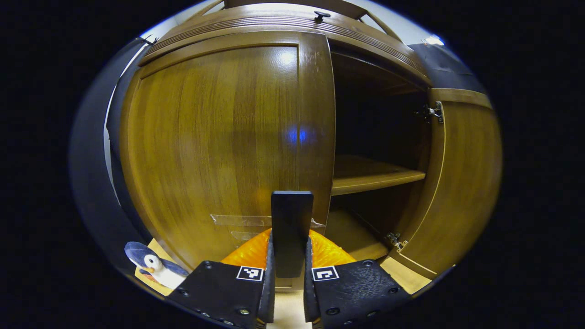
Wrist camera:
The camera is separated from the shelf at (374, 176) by 19.7 centimetres.
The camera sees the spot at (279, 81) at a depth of 12.0 centimetres.
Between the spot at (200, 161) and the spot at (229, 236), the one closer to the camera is the spot at (200, 161).
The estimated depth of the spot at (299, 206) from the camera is 11.2 centimetres.
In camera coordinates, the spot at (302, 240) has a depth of 11.6 centimetres.
